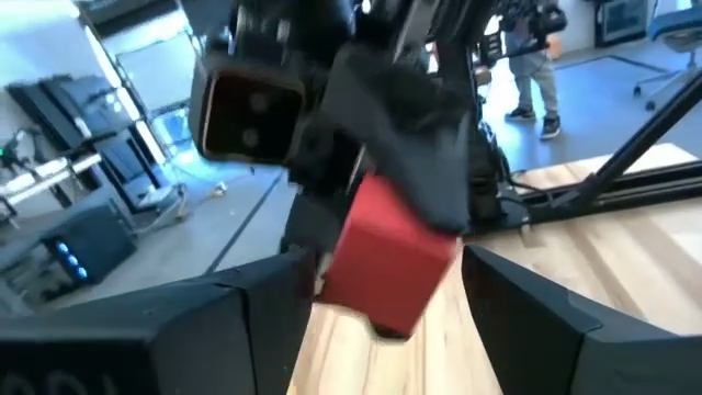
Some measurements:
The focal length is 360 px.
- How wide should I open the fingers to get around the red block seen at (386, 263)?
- around 0.030 meters
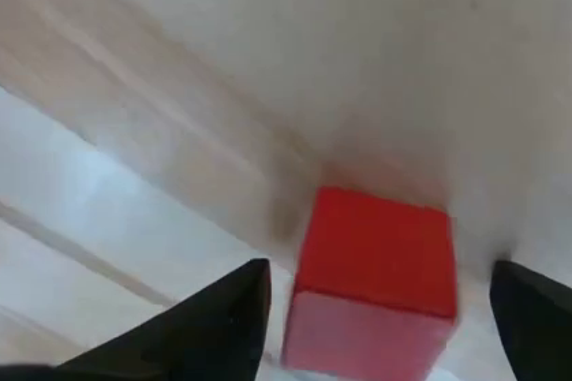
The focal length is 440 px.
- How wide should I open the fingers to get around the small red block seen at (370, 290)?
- around 0.033 meters
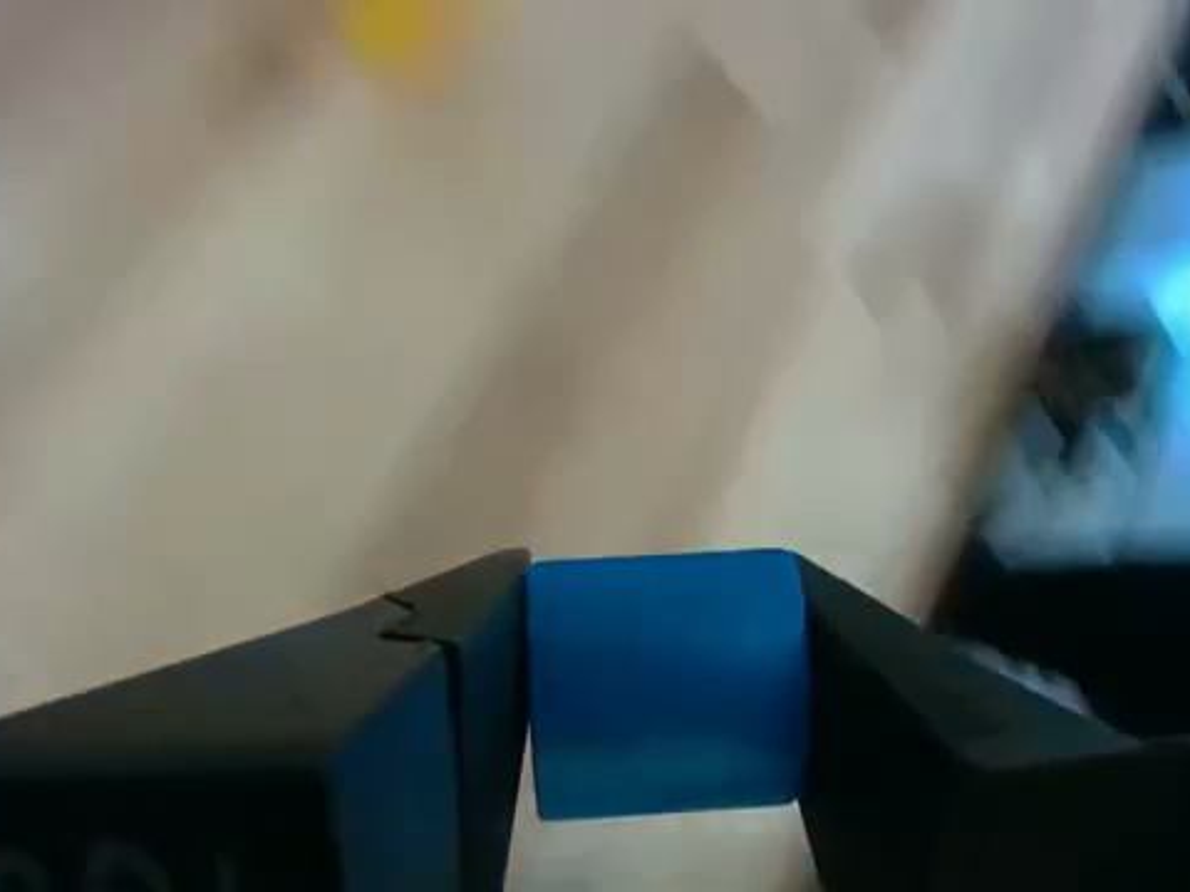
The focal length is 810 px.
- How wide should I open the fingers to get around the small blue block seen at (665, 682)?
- around 0.029 meters
